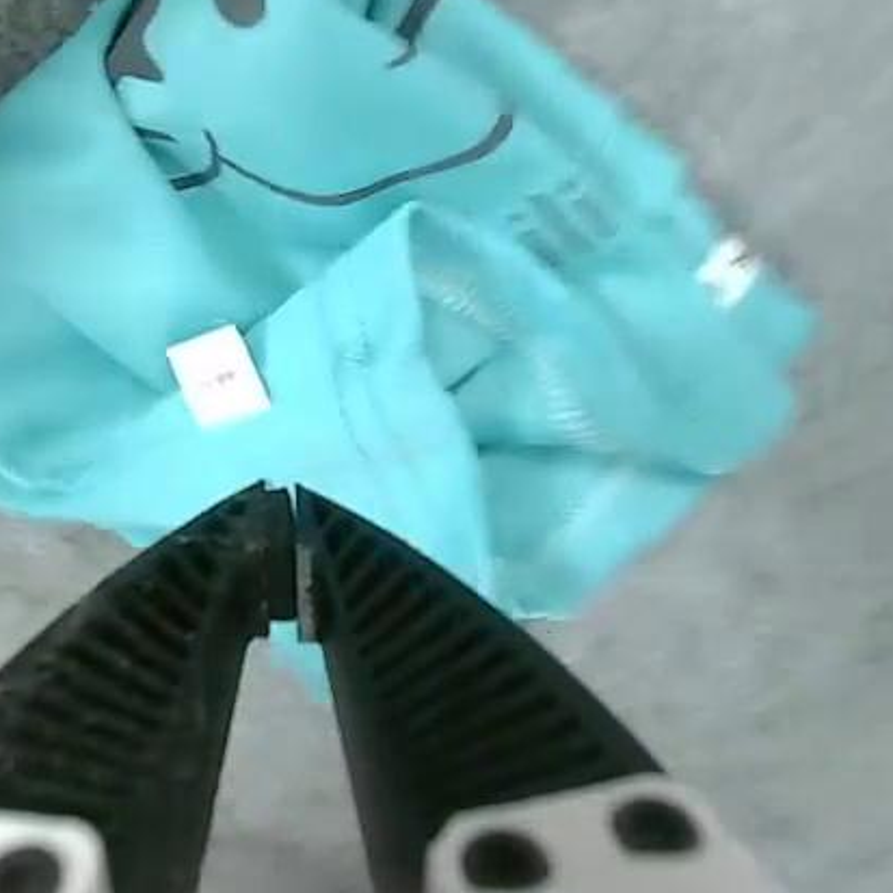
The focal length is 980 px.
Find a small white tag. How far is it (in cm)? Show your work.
Pixel: (217, 379)
Opposite edges: (202, 336), (233, 417)
Size in pixels = √((233 - 202)² + (417 - 336)²) = 87 px
Real size ≈ 1.9 cm
Distance = focal length · real size / size in pixels = 980 · 1.9 / 87 = 21.4 cm
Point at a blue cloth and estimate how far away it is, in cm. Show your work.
Pixel: (295, 141)
Opposite edges: (58, 48), (589, 593)
Size in pixels = √((589 - 58)² + (593 - 48)²) = 761 px
Real size ≈ 16.8 cm
Distance = focal length · real size / size in pixels = 980 · 16.8 / 761 = 21.6 cm
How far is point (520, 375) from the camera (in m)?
0.216
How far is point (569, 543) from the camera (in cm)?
22.6
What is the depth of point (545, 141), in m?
0.204
